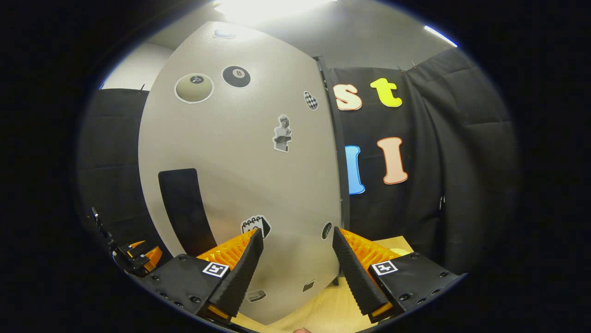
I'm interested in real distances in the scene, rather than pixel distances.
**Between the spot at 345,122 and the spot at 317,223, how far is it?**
29.5 inches.

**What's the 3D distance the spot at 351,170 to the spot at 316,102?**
23.6 inches.

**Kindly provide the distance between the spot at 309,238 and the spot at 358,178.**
25.1 inches.

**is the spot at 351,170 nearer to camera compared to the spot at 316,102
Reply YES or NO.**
NO.

